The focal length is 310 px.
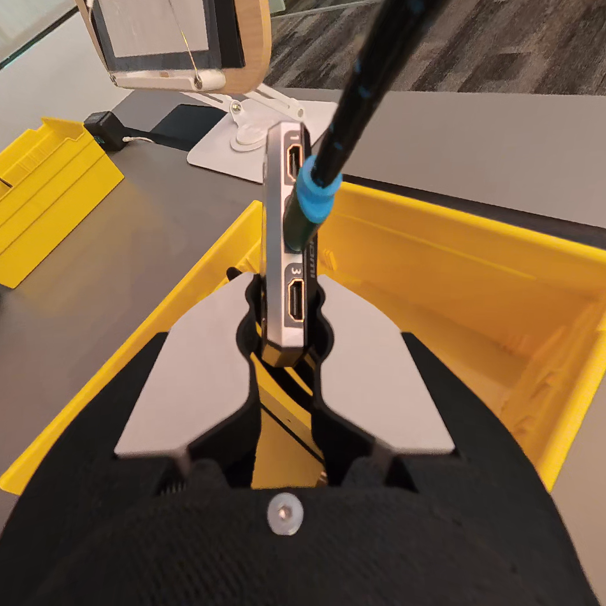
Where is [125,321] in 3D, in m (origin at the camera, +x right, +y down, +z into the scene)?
(-0.215, 0.021, 0.370)

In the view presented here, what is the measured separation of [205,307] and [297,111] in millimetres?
413

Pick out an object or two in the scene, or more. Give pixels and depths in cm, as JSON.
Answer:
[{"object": "silver switch", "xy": [282, 285], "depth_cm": 11.0}, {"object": "white stand", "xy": [209, 81], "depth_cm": 28.7}, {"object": "grey table", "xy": [58, 326], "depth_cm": 40.8}, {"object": "yellow bin", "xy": [482, 285], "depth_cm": 19.6}, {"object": "yellow lid", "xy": [17, 201], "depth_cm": 44.8}]

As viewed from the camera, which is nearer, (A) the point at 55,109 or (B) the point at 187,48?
(B) the point at 187,48

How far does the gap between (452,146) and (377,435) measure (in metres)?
0.359

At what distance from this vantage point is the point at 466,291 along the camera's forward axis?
21.0cm

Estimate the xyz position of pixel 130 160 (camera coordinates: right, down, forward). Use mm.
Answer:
(-338, -280, 591)

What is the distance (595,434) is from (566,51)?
191.1cm

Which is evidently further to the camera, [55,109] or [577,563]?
[55,109]

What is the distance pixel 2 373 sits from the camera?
0.398 m

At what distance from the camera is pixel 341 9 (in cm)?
245.6

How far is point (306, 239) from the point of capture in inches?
4.17

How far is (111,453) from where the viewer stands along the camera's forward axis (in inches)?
2.45

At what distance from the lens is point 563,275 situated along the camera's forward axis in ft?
0.514

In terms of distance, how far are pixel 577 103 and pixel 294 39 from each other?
9.631ft

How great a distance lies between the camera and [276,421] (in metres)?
0.247

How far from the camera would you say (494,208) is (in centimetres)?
28.3

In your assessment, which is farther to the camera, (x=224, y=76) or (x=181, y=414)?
(x=224, y=76)
